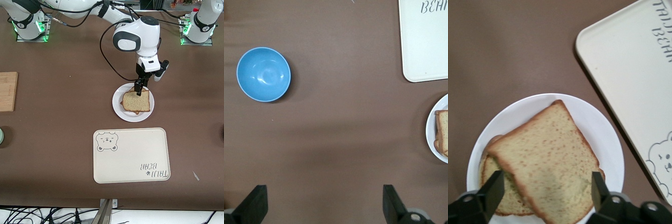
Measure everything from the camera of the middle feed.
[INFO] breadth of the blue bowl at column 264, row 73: 5 in
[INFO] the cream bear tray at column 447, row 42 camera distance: 21 in
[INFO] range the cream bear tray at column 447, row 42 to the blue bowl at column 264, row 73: 20 in
